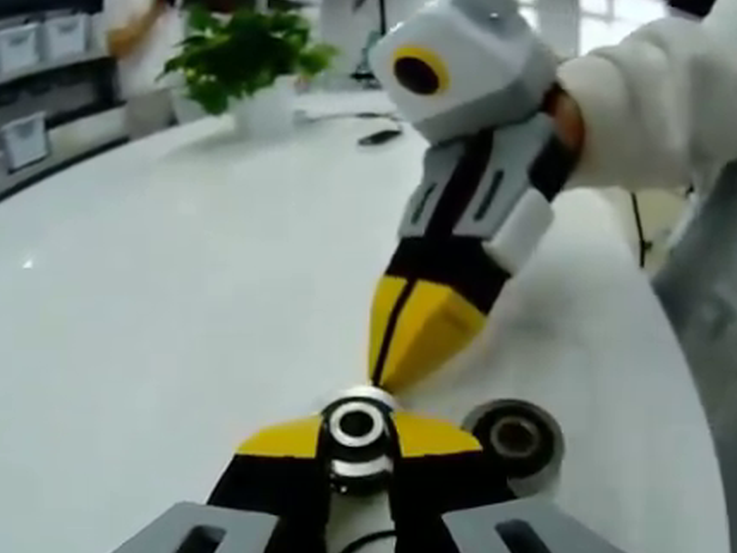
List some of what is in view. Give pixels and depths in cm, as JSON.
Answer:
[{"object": "wheel", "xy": [359, 435], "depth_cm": 12.1}]

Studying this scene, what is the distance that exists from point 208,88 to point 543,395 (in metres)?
0.735

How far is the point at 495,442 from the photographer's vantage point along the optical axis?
0.382 feet

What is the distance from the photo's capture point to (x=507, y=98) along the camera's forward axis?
133 millimetres

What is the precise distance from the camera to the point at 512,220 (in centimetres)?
12.8

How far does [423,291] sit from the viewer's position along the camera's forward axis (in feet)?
0.474

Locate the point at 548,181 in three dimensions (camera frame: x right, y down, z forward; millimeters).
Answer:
(73, -37, 132)

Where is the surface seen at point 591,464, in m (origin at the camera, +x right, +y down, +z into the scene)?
(0.094, 0.081, 0.118)

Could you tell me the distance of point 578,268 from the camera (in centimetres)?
24.4

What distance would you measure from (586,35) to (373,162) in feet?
15.527

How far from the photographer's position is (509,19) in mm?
120

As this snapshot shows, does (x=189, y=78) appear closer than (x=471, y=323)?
No

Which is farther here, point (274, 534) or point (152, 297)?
point (152, 297)

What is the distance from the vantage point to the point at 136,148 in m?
0.793

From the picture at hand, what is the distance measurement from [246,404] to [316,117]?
2.776ft

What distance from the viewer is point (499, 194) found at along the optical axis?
13.5 centimetres

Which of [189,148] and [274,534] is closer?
[274,534]

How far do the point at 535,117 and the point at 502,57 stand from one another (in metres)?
0.031
